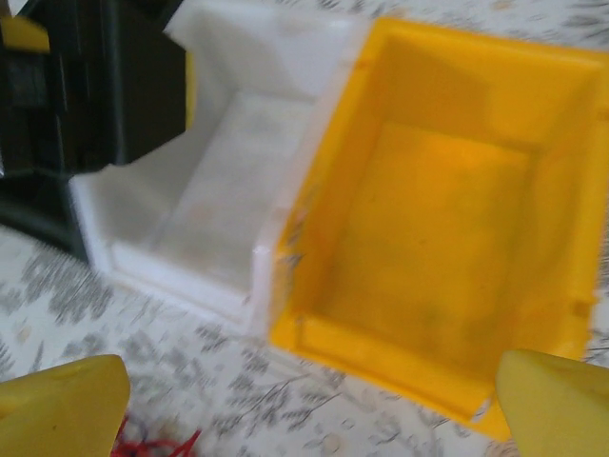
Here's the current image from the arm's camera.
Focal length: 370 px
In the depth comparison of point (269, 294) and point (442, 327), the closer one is point (269, 294).
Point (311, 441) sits 20.3 cm from the camera.
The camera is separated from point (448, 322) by 21.1 cm.
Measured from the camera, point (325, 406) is 20.8 cm away.
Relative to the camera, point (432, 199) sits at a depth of 23.6 cm.
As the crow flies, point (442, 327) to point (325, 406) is 8.0 cm.
